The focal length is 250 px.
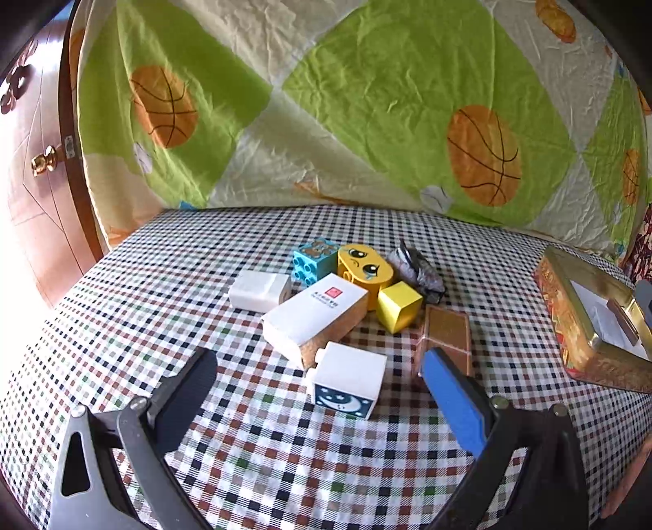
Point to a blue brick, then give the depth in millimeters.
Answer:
(313, 259), 228 millimeters

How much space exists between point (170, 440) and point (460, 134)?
16.69 inches

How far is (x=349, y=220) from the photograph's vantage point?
1.201ft

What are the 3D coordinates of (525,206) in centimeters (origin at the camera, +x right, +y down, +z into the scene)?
(36.8, -12.9, 31.5)

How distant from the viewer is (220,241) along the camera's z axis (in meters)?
0.32

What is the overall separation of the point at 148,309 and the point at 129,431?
201 millimetres

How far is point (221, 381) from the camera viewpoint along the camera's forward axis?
0.516ft

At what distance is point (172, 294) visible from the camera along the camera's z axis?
0.23 m

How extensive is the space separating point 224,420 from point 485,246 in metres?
0.40

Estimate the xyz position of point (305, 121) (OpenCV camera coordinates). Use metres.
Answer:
(-0.020, -0.230, 0.312)

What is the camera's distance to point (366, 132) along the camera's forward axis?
0.996ft

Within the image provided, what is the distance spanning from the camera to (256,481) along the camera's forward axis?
0.10 metres

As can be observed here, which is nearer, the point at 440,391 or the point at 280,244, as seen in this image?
the point at 440,391

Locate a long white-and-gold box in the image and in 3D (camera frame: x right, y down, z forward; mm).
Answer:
[313, 314], at (-3, 25, 179)

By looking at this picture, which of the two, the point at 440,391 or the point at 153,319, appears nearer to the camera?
the point at 440,391

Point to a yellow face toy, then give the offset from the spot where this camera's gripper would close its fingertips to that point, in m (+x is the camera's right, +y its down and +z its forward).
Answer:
(364,267), offset (0.040, -0.044, 0.083)

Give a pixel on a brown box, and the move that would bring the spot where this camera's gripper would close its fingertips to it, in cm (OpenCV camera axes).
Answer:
(446, 330), offset (10.0, 0.6, 4.3)

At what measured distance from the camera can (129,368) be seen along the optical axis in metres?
0.15

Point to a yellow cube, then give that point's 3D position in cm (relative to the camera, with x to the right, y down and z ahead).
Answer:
(397, 306), at (6.0, 2.1, 18.2)

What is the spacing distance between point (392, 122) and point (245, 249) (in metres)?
0.26

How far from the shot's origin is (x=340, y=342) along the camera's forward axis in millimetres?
190

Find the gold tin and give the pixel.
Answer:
[587,326]

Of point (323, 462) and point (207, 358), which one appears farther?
point (323, 462)
